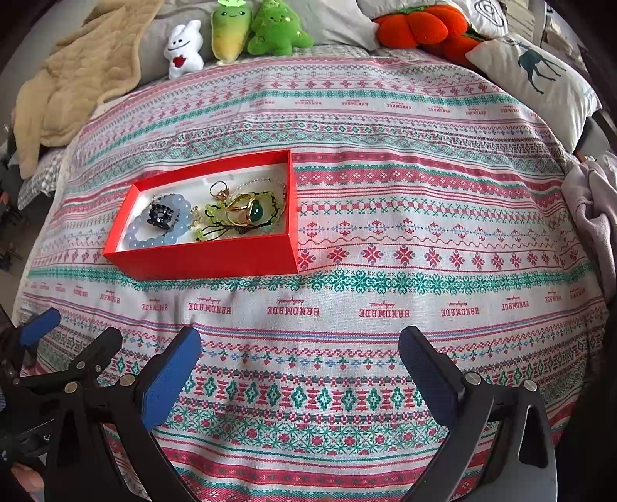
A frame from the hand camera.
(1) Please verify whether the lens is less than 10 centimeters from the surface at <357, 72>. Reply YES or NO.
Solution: NO
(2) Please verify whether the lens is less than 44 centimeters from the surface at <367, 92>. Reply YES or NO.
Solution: YES
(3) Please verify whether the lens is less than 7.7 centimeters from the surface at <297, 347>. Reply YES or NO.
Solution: NO
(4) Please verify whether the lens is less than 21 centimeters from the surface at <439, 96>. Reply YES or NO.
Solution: NO
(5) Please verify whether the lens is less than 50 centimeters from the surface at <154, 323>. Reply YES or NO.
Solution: YES
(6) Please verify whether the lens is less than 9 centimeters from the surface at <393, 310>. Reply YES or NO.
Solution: NO
